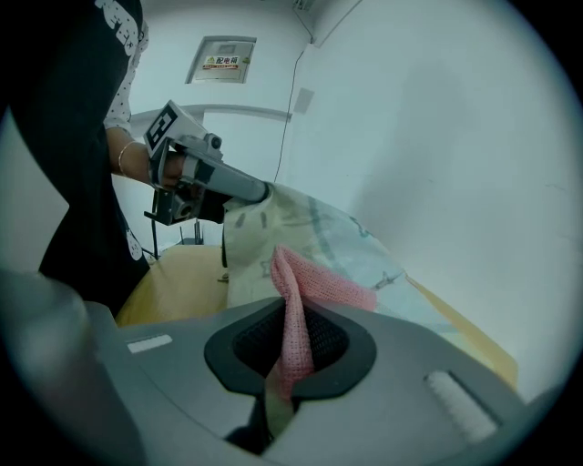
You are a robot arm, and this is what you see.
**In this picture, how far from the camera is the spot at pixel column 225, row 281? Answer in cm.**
23.3 cm

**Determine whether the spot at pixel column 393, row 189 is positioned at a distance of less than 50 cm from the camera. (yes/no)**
Yes

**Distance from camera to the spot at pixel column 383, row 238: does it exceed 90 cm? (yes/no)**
No

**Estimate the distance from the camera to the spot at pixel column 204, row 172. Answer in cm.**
12.5 cm

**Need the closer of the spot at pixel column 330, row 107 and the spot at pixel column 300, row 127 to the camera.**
The spot at pixel column 330, row 107

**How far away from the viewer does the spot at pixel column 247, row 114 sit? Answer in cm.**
80.8 cm

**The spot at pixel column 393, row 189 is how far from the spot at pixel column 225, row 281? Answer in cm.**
48.8 cm

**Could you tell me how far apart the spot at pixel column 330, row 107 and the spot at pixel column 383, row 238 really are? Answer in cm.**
72.3 cm

